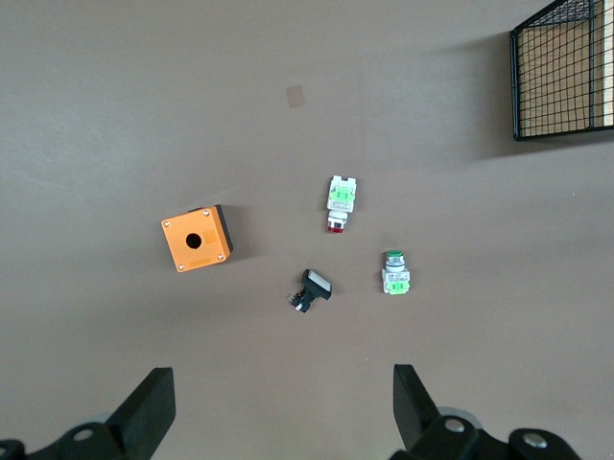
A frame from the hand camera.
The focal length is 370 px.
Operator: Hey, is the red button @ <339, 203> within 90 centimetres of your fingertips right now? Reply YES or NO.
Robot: YES
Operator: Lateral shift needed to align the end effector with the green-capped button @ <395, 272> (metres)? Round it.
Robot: That's 0.14 metres to the right.
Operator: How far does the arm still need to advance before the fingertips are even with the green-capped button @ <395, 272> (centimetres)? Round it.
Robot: I'd say 40 centimetres.
